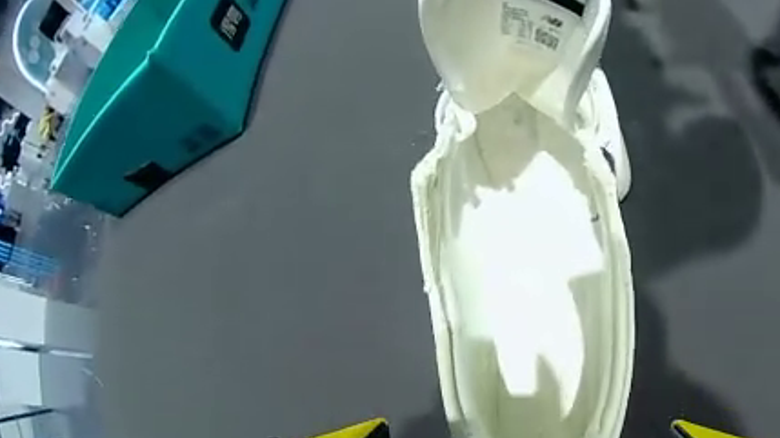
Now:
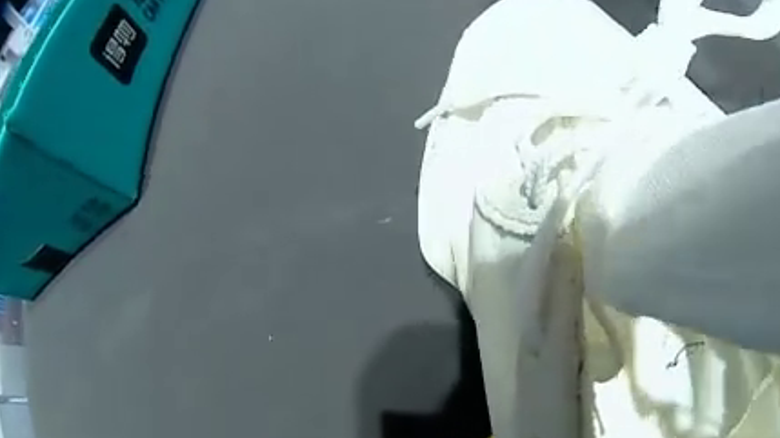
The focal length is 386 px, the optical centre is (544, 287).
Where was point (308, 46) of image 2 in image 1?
[381, 32]
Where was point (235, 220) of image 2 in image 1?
[323, 140]
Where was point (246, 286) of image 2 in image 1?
[326, 179]
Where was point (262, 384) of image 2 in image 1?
[326, 241]
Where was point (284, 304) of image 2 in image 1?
[352, 189]
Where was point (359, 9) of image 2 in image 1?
[417, 9]
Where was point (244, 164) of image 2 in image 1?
[333, 106]
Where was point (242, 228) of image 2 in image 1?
[328, 144]
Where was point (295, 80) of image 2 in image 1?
[372, 55]
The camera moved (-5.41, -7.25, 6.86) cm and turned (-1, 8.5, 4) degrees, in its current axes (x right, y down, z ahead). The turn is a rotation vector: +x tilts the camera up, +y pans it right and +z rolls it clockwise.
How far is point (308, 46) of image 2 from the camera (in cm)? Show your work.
Match in image 1: (381, 32)
Lens distortion: too large to triangulate
Depth by eye: about 17.7 cm
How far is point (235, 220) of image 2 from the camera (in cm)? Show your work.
Match in image 1: (323, 140)
Lens distortion: too large to triangulate
Depth by eye: about 15.8 cm
